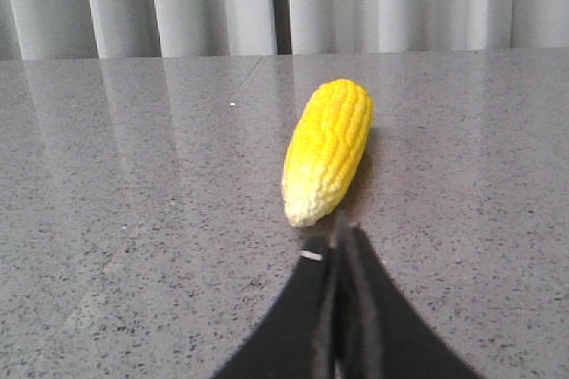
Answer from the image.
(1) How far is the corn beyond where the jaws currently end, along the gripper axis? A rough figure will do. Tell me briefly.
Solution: I'd say 9 inches.
